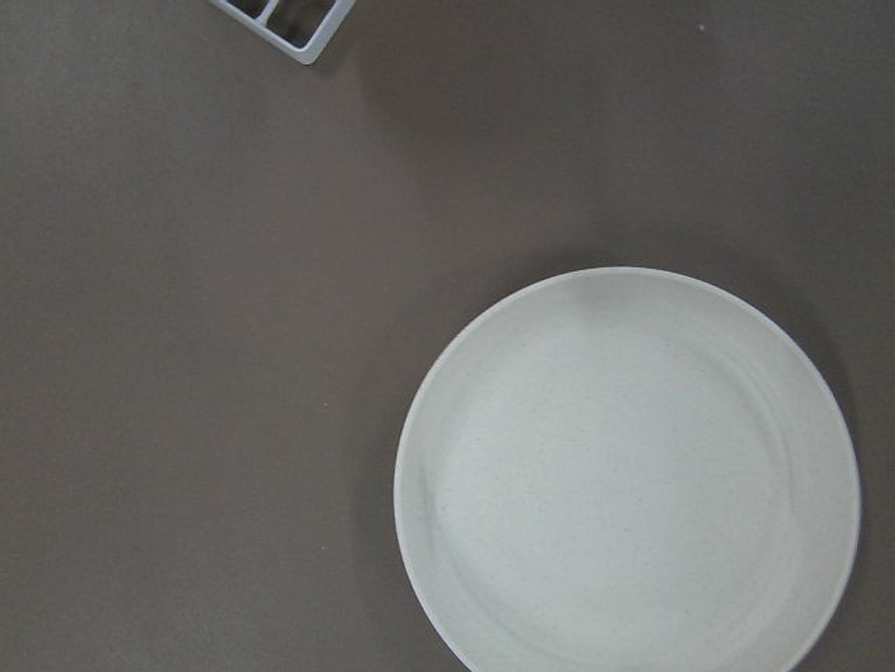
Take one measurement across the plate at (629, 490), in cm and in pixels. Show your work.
Physical span ~ 20.1 cm
Edge pixels: (396, 469), (856, 469)
Apparent span = 856 - 396 = 460 px
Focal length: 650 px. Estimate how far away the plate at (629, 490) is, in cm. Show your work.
Distance = focal length * physical span / apparent span = 650 * 20.1 / 460 = 28.4 cm
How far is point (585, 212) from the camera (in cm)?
31.2
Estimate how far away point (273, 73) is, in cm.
31.7
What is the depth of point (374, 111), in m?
0.32
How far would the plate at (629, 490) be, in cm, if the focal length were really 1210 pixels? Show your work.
Distance = focal length * physical span / apparent span = 1210 * 20.1 / 460 = 52.9 cm
